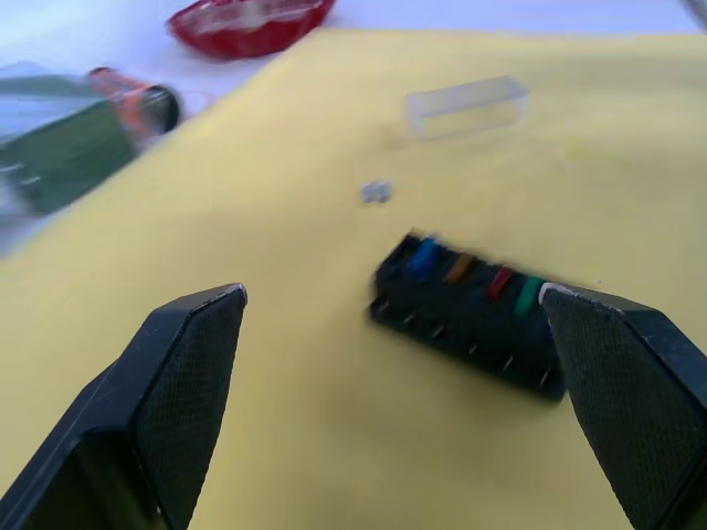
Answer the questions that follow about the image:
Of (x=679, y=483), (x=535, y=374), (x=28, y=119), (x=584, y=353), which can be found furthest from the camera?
(x=28, y=119)

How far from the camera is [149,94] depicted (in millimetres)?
410

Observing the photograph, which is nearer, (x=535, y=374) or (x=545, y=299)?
(x=545, y=299)

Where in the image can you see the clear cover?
[465, 107]

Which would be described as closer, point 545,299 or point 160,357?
point 160,357

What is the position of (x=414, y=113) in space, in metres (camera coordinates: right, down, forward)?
(0.050, -0.126, 0.365)

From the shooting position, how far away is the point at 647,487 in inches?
2.59

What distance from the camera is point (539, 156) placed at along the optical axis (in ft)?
0.991

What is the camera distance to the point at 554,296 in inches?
3.85

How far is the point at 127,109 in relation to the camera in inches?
16.15

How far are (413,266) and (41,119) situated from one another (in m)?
0.339

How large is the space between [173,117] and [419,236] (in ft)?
1.078

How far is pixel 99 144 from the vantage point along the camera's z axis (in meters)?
0.367

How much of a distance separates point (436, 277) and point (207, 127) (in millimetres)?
315

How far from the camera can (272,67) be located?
1.656 feet

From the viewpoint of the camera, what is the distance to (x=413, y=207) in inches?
10.98

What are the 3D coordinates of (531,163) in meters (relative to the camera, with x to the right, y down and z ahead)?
(0.121, -0.068, 0.297)

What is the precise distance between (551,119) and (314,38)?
36.0 centimetres
